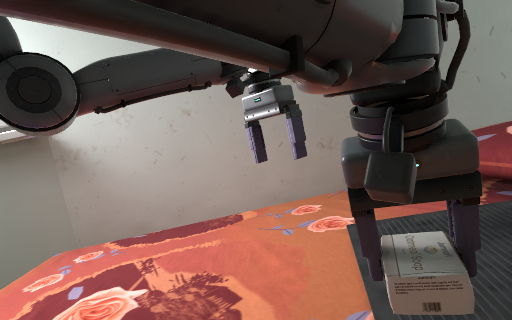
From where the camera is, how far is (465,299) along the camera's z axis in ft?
0.793

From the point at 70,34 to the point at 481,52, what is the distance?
4.730 feet

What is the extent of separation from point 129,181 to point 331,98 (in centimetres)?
77.7

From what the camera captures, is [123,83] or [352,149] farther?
[123,83]

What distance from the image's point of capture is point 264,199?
1178 millimetres

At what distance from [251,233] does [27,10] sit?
0.798 m

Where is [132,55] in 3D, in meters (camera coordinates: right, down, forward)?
(-0.179, -0.151, 0.470)

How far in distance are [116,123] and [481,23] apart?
4.395ft

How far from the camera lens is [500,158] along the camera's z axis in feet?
2.247

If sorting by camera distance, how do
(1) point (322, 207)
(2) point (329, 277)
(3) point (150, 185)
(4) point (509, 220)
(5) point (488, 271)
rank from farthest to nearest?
(3) point (150, 185), (1) point (322, 207), (4) point (509, 220), (2) point (329, 277), (5) point (488, 271)

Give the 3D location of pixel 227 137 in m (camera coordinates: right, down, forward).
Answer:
(-0.101, -0.080, 1.154)

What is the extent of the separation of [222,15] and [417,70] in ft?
0.352

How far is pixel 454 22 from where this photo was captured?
1.152 metres

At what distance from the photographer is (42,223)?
1.155m

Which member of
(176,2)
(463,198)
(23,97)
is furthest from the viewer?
(23,97)

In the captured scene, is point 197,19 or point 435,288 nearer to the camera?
point 197,19

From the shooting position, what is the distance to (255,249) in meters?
0.704

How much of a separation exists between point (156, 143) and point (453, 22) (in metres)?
1.136

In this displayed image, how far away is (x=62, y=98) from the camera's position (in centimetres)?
40.2

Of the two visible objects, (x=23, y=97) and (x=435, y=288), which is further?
(x=23, y=97)

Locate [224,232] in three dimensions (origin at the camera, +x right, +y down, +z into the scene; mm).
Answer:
(-85, 196, 880)

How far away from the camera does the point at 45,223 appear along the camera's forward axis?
115.5 centimetres

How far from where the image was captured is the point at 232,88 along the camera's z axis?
0.532 meters
